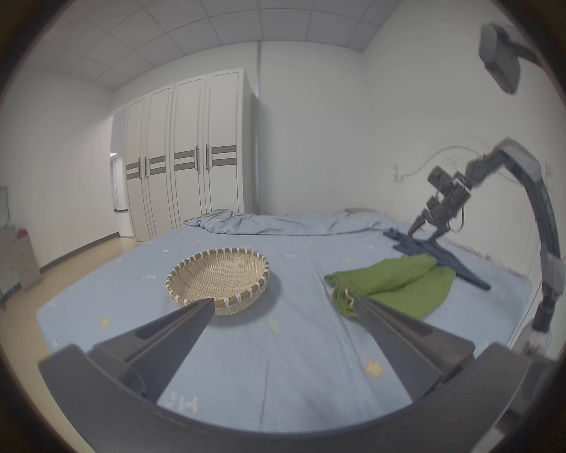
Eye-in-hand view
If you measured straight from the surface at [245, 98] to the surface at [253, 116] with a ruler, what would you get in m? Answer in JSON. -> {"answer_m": 0.37}
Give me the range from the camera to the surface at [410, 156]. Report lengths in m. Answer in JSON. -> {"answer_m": 1.06}
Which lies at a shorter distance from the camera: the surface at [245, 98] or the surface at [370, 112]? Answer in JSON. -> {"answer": "surface at [245, 98]"}
